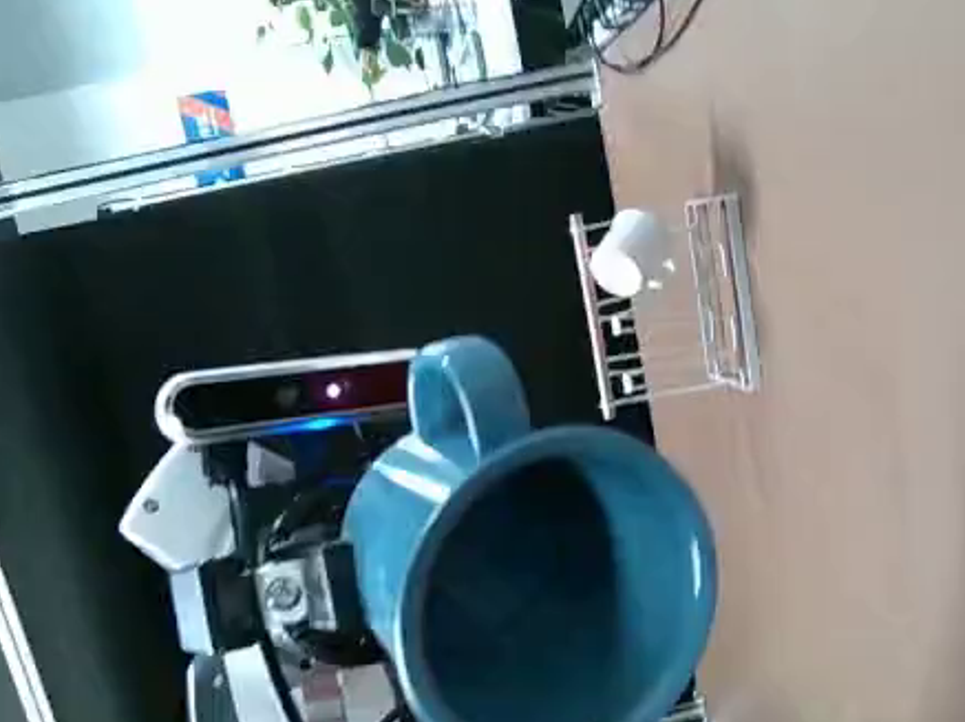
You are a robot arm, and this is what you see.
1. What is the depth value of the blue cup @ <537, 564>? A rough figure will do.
227 mm.
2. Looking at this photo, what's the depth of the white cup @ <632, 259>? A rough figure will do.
950 mm.
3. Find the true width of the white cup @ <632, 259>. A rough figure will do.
80 mm.
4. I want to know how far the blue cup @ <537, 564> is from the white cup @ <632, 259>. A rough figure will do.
779 mm.
